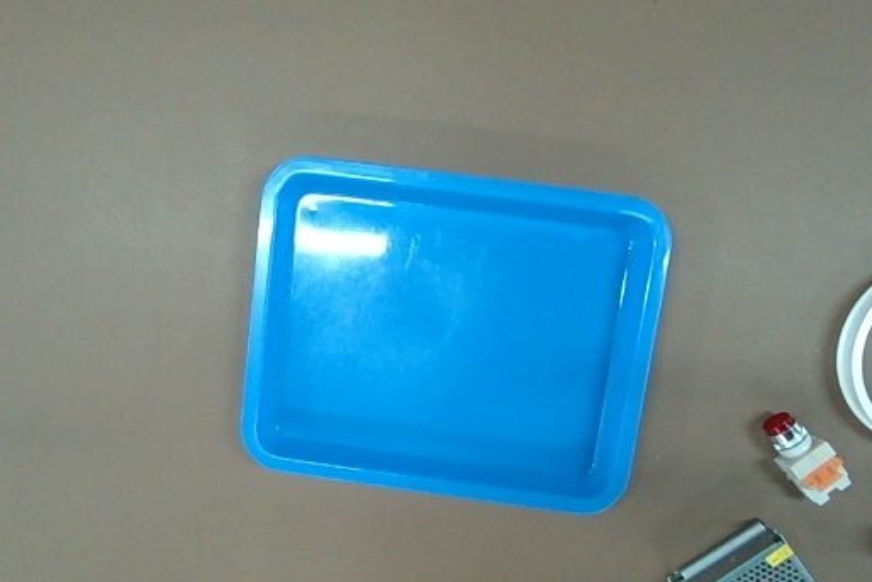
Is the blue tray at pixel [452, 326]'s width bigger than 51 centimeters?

no

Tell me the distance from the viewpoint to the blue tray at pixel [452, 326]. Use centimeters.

Somewhere near 57.0 centimeters.

